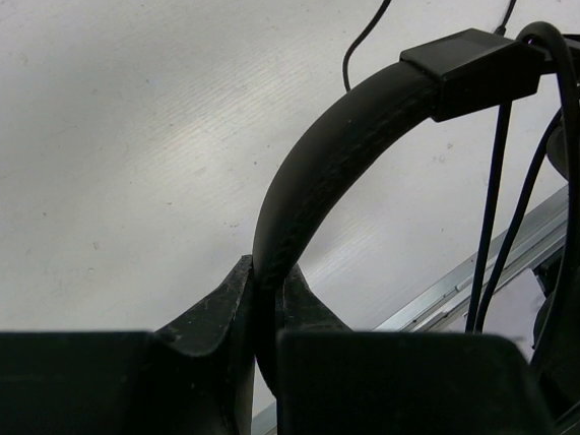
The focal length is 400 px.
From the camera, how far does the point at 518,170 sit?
40.4cm

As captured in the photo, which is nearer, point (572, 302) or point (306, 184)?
point (306, 184)

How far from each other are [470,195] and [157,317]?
31.4 centimetres

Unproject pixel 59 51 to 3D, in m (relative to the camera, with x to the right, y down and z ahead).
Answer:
(-0.178, -0.128, 0.304)

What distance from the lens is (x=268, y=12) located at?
0.34 meters

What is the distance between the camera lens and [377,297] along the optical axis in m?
0.38

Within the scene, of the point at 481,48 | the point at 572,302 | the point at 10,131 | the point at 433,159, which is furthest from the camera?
the point at 433,159

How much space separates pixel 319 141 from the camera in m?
0.10

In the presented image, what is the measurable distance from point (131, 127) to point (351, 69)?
197 mm

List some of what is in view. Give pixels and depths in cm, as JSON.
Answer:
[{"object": "headband", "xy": [318, 158], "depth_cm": 9.9}]

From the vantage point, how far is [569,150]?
9.5 cm

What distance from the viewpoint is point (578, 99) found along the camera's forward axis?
92 millimetres

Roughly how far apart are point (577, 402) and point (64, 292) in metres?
0.33

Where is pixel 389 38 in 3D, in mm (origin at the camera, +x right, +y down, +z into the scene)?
(91, -164, 365)

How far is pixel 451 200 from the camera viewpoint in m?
0.39

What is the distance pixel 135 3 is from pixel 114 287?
0.23 metres

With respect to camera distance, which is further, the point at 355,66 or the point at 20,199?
the point at 355,66

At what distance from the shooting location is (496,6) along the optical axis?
38.8 centimetres
